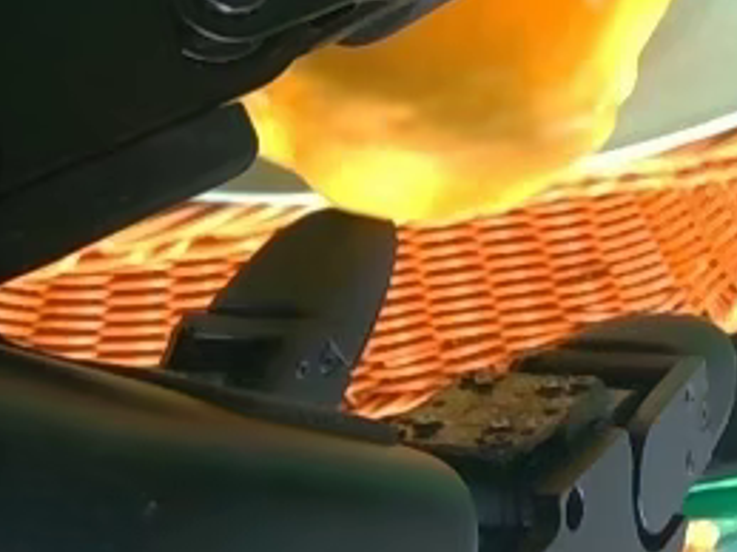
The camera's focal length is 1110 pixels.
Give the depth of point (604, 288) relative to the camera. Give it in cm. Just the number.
42.5
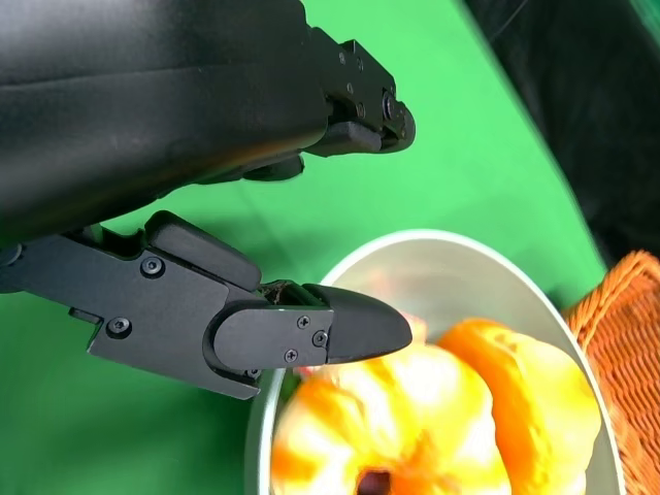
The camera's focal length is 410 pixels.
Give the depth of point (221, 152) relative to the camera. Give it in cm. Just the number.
7.8
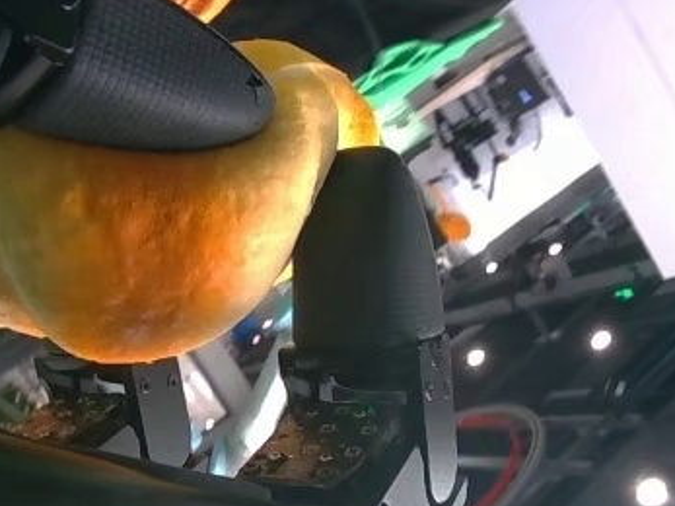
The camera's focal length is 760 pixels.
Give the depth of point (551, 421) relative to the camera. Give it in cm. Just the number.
490.6
